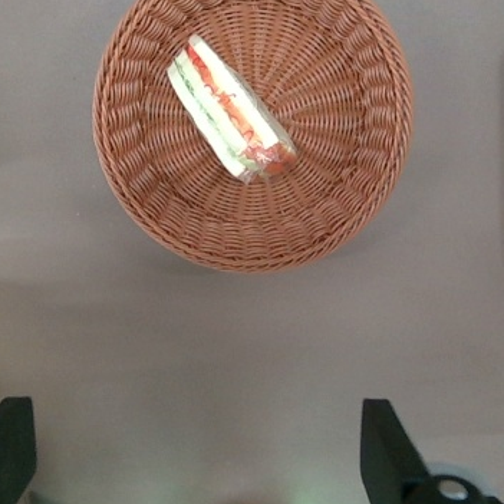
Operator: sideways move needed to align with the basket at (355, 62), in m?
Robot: About 0.121 meters right, I think.
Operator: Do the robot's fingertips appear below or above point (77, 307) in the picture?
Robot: The robot's fingertips appear below point (77, 307) in the picture.
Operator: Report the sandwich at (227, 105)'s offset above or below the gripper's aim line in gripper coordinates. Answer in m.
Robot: Move the gripper 0.103 meters up.
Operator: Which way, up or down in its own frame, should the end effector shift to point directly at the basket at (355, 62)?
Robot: Go up.
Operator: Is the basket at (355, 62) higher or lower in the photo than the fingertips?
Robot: The basket at (355, 62) is higher in the photo.
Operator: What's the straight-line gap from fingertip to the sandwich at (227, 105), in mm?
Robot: 339 millimeters from the fingertips.
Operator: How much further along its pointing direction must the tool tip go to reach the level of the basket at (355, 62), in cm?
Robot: Something like 39.6 centimeters.
